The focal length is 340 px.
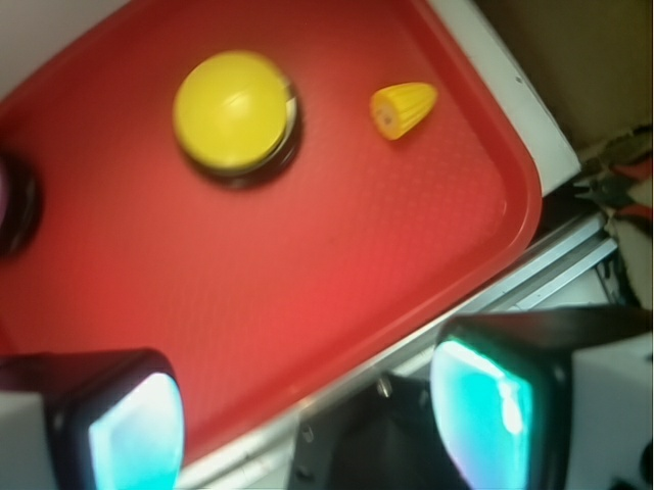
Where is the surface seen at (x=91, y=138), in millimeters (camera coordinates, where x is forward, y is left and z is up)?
(237, 160, 82)

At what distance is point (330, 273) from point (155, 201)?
13.3 cm

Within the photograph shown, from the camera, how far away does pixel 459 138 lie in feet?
0.782

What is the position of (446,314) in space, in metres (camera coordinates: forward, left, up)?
(0.229, -0.093, -0.045)

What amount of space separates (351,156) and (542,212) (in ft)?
0.484

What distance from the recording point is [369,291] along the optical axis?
234 mm

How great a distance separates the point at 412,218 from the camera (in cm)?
23.6

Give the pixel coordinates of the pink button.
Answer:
(12,199)

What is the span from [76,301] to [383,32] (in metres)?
0.298

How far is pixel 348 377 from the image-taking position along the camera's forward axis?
226mm

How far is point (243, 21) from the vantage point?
237 millimetres

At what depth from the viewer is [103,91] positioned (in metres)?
0.237

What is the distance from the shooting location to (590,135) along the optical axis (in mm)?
232

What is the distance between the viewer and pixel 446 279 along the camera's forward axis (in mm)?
231

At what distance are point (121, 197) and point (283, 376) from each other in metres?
0.171
